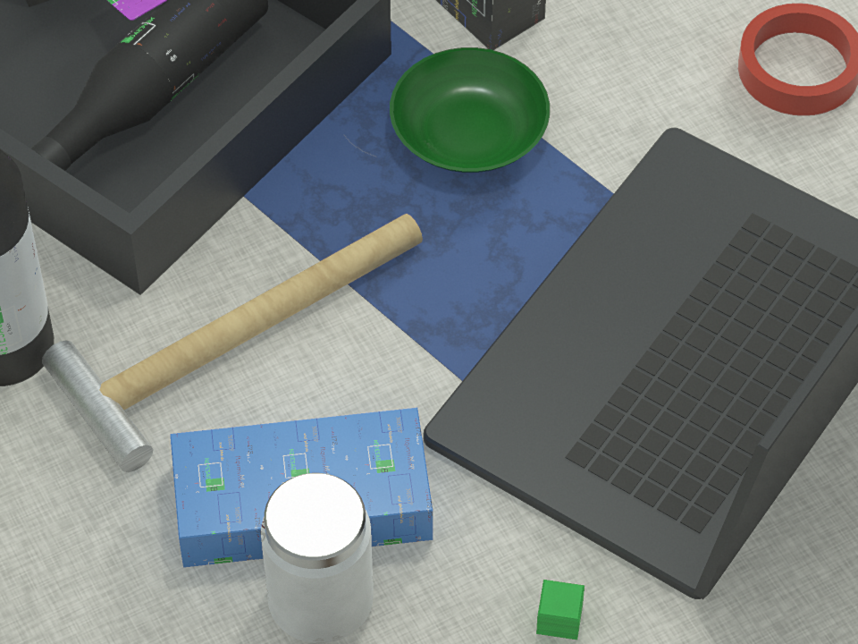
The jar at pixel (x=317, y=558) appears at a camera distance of 1.7 m.
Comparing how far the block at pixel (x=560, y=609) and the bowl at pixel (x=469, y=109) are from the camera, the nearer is the block.
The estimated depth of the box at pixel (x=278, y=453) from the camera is 1.9 m.
